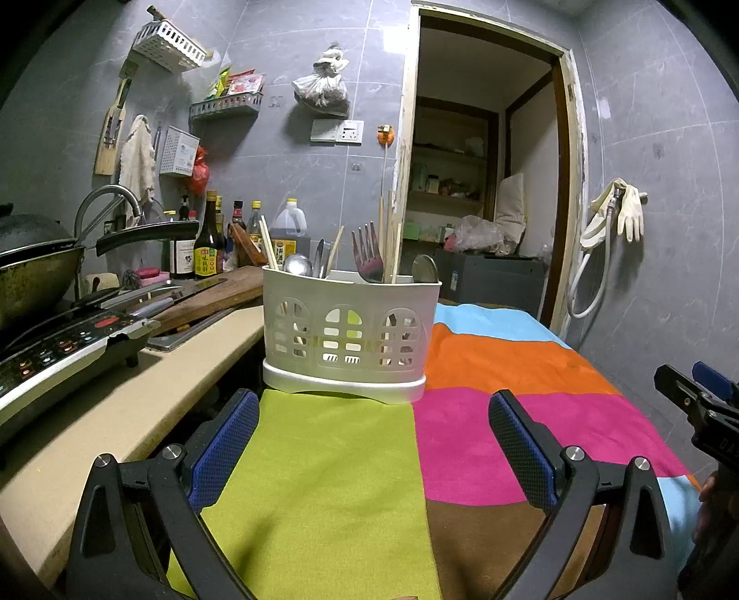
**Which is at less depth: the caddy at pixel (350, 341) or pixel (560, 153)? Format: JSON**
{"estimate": "caddy at pixel (350, 341)"}

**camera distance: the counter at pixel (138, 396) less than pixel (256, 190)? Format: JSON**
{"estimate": true}

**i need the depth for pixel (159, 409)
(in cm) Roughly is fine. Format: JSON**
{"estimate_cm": 20}

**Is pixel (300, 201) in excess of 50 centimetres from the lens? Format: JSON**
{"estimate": true}

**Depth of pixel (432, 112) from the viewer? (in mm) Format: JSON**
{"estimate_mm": 1869}

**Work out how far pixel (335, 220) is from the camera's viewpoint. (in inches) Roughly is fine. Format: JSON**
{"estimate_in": 35}

